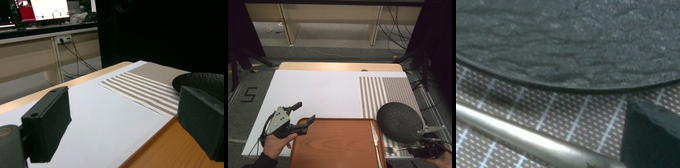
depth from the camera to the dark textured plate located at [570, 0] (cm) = 11.9
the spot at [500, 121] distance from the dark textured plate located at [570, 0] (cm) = 5.5
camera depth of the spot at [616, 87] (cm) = 10.6
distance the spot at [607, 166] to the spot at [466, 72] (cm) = 6.9
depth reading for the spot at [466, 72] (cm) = 12.0
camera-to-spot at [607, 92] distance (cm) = 10.6
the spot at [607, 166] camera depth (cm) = 12.0
